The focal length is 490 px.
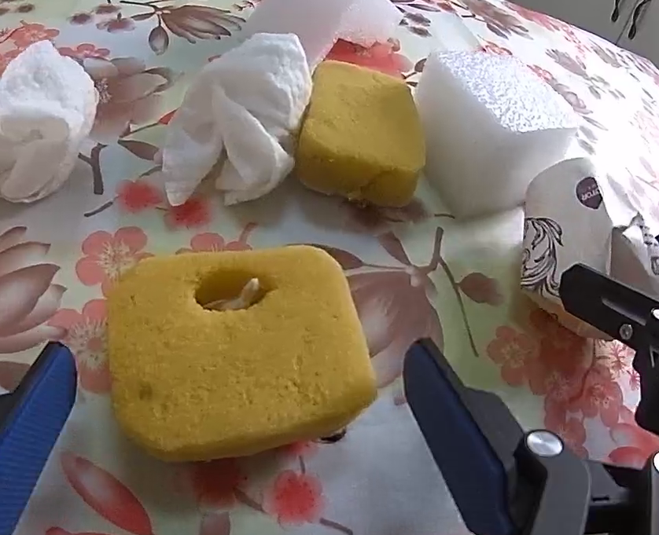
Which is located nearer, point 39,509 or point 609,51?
point 39,509

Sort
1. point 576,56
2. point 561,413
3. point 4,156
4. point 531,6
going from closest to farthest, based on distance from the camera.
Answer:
point 4,156
point 561,413
point 576,56
point 531,6

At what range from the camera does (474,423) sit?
91 mm

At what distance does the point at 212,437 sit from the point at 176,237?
0.282ft

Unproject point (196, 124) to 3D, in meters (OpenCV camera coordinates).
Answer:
(-0.049, -0.053, 0.170)

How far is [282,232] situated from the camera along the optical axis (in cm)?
18.4

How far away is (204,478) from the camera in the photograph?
126 millimetres

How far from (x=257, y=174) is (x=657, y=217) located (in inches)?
11.18

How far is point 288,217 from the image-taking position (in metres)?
0.189

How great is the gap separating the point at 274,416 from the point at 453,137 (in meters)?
0.142

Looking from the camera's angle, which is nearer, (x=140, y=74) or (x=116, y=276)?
(x=116, y=276)

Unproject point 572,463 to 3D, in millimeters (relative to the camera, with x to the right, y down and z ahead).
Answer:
(46, 36, 77)

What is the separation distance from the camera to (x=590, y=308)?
15.6 centimetres

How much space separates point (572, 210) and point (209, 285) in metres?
0.142

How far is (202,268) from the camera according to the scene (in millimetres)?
127

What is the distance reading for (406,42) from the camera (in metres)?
0.313

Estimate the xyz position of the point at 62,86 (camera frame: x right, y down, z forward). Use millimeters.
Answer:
(-87, -60, 135)

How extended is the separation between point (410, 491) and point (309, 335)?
2.52 inches

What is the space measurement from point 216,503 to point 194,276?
65 mm

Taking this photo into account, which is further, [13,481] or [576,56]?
[576,56]

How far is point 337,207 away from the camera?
19.9cm

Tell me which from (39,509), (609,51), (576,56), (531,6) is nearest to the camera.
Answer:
(39,509)

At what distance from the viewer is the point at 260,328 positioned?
12.3 centimetres
